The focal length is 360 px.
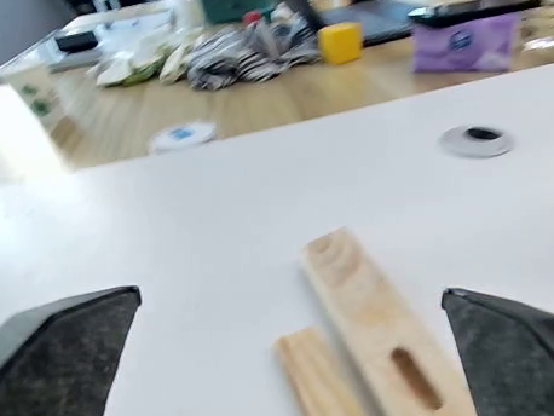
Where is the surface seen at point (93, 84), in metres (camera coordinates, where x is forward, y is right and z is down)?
(0.675, -0.316, -0.210)

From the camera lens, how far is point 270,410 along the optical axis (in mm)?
152

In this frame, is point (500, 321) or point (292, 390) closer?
point (500, 321)

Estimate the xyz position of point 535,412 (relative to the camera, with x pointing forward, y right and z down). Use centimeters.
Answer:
(6.0, 4.6, 3.6)

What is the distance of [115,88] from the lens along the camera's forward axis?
2.083 feet

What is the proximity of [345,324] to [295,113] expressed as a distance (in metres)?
0.32

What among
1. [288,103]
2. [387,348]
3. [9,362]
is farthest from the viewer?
[288,103]

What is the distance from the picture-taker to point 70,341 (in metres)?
0.07

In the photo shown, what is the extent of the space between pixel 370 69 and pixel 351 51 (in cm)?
6.0

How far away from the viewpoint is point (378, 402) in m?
0.14

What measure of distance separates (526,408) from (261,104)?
45.5 centimetres

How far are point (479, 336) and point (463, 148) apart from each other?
0.844ft

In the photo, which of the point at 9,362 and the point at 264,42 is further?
the point at 264,42

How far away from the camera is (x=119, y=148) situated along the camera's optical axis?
437mm

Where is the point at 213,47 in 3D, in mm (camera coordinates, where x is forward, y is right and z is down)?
(632, -102, -252)

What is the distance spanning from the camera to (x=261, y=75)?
563 millimetres

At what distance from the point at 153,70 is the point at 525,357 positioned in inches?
27.54

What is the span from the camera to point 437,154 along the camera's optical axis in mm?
302

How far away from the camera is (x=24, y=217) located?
329 mm

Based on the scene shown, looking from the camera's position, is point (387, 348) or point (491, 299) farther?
point (387, 348)

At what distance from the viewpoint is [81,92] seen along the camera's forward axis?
64.1cm

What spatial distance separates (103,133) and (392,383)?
1.520 feet

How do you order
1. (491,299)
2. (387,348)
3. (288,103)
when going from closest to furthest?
(491,299), (387,348), (288,103)
